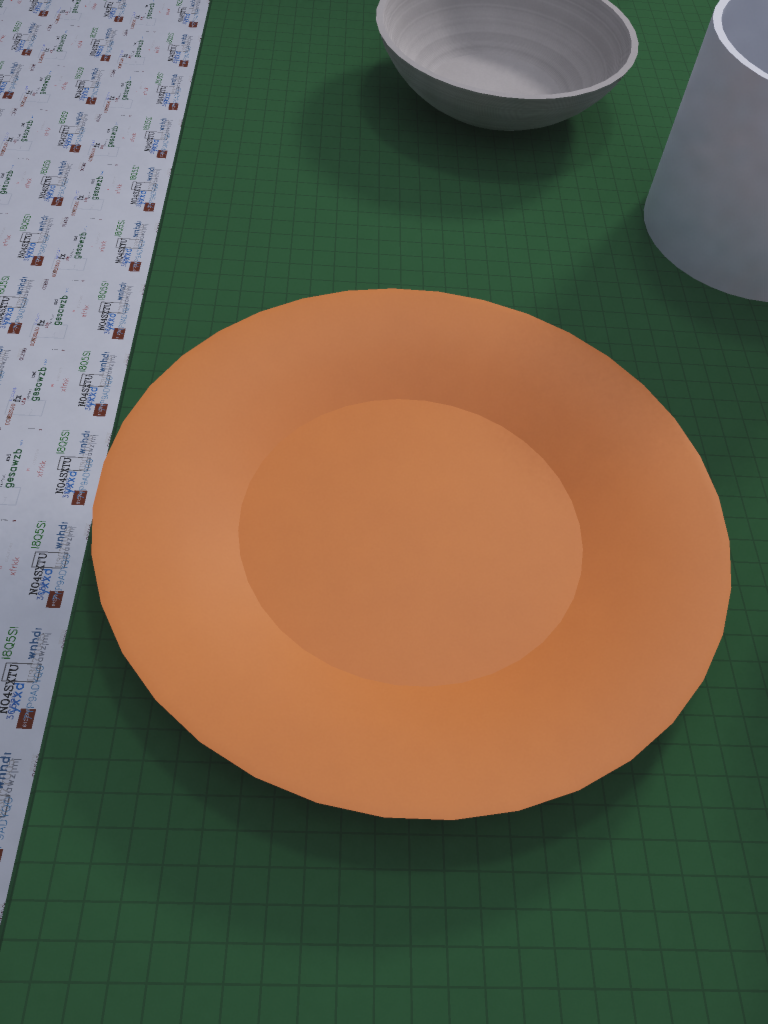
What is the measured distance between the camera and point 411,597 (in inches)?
10.51

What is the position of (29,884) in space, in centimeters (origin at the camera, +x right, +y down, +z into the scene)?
(-8.5, 8.9, 21.8)

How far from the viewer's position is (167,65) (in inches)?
76.15

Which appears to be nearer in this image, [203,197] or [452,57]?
[203,197]

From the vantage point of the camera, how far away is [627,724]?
0.773 feet

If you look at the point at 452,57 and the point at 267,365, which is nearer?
the point at 267,365

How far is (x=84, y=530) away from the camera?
1.25 meters

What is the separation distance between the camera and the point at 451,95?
381 millimetres

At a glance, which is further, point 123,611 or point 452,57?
point 452,57

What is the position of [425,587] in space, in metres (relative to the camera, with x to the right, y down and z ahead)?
(0.012, 0.022, 0.269)

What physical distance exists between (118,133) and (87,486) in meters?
0.86

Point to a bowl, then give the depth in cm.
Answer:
(508,56), 44.8 cm

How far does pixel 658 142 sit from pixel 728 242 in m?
0.10

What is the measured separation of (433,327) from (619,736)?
0.15 metres

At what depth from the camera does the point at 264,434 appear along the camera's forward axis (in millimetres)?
296

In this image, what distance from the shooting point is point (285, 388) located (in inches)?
11.95

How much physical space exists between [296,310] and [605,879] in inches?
7.94

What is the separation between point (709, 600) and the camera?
0.849 feet
